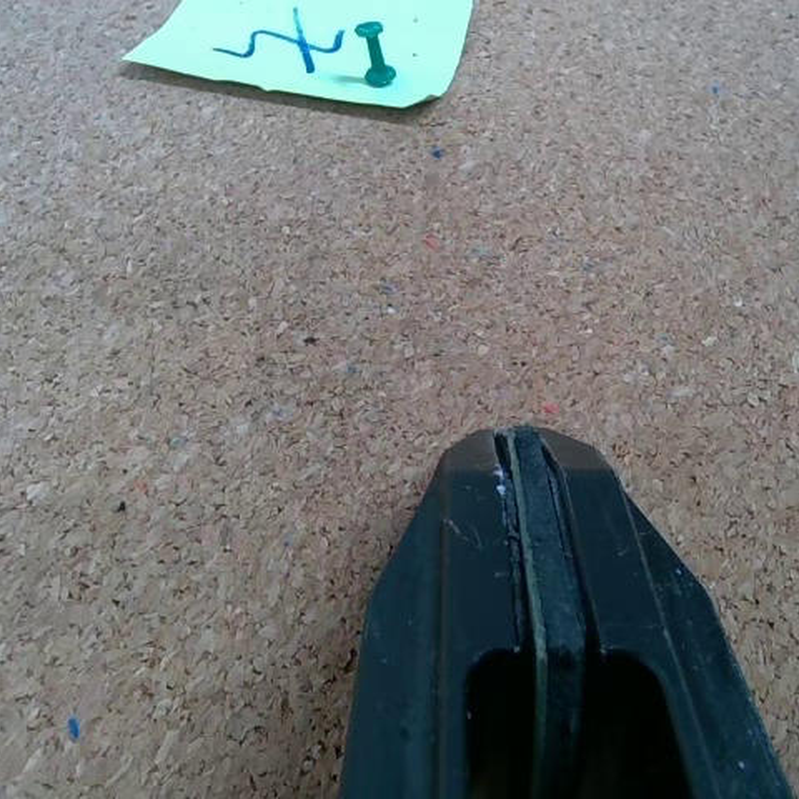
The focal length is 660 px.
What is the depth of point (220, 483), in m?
0.10
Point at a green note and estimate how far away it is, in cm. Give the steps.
Position in the image: (277, 45)
Edges: (129, 54), (460, 54)
Size in pixels = 460 − 129 = 331 px
Real size ≈ 8.2 cm
Depth = focal length × real size / size in pixels = 660 × 8.2 / 331 = 16.4 cm
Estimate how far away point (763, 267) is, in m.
0.13
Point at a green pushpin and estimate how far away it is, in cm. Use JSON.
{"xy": [380, 75], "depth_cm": 15.8}
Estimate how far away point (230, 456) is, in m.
0.10
